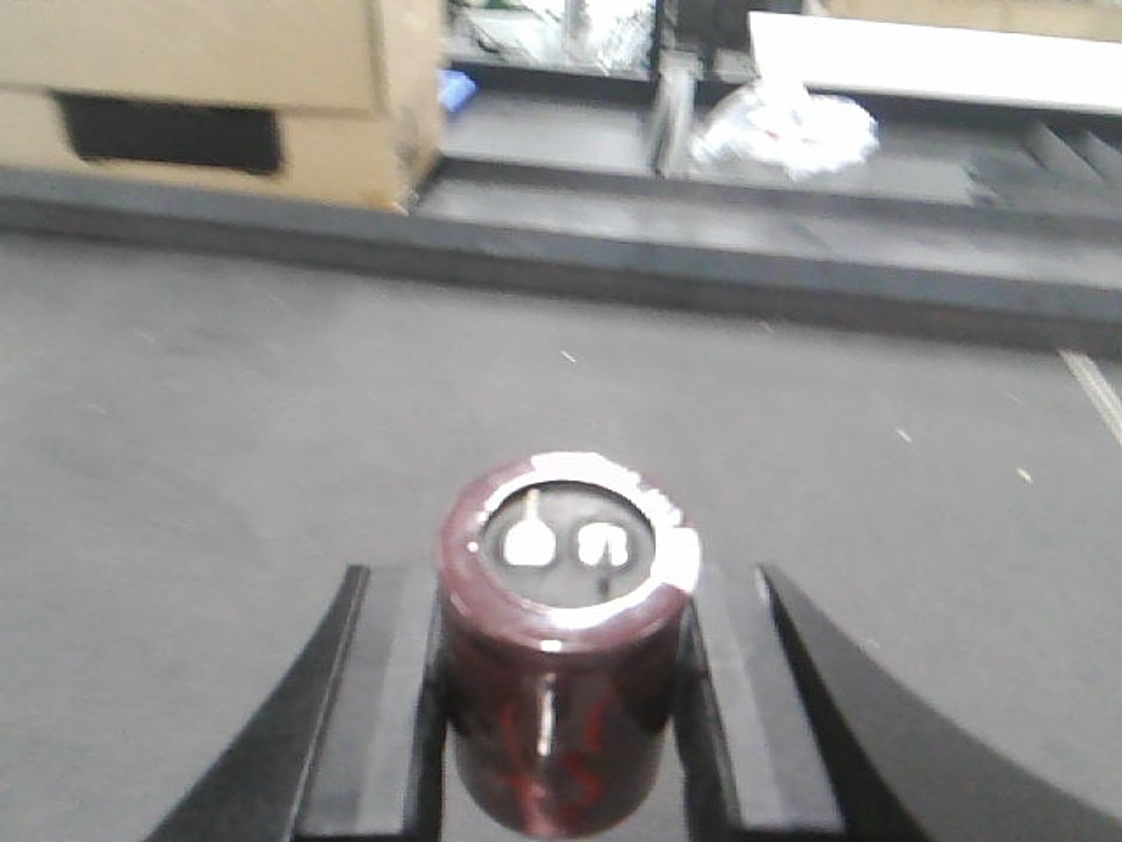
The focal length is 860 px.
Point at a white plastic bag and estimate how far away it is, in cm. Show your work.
Pixel: (768, 121)
Edges: (710, 115), (876, 144)
Span in the image = sqrt((876 - 710)^2 + (144 - 115)^2) = 169 px
Physical span: about 29.3 cm
Depth = focal length * physical span / span in the image = 860 * 29.3 / 169 = 149.1 cm
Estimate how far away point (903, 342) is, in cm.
86.7
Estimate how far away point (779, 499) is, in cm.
67.1
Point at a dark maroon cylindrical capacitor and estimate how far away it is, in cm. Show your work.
Pixel: (570, 562)
Edges: (444, 620), (674, 668)
Span in the image = sqrt((674 - 444)^2 + (668 - 620)^2) = 235 px
Physical span: about 2.8 cm
Depth = focal length * physical span / span in the image = 860 * 2.8 / 235 = 10.2 cm
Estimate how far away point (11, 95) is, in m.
0.91
